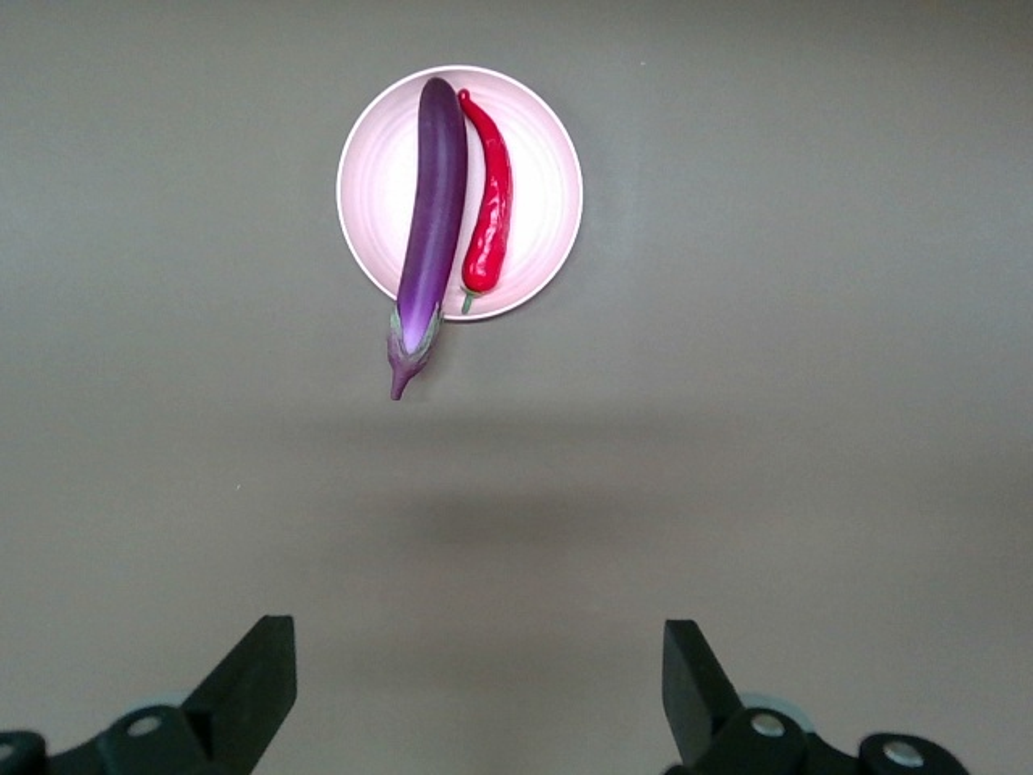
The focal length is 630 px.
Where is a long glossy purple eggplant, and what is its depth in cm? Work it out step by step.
Location: (443, 129)
Edge pixels: (412, 377), (450, 87)
Size in pixels = sqrt((450 - 412)**2 + (377 - 87)**2) = 292 px
Physical size ~ 22.6 cm
Distance = focal length * physical size / size in pixels = 630 * 22.6 / 292 = 48.8 cm
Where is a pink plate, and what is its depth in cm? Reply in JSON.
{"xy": [378, 160], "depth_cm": 51.0}
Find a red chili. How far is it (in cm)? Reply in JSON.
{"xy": [481, 265], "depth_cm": 51.1}
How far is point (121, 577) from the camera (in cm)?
57.2
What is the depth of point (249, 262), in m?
0.53
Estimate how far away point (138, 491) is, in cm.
56.0
